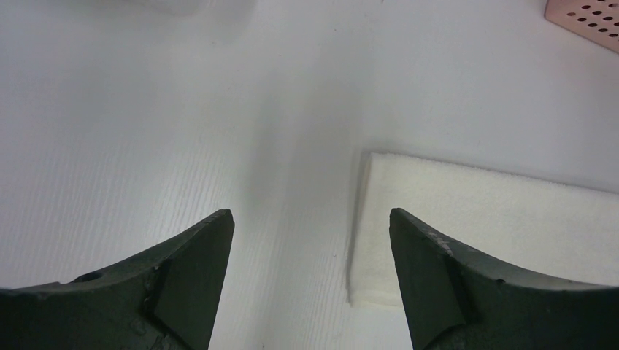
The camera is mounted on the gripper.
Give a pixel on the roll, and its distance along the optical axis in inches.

not found

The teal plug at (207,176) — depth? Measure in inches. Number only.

no teal plug in this image

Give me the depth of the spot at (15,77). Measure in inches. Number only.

10.4

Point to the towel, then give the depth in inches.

(496,219), 13.5in

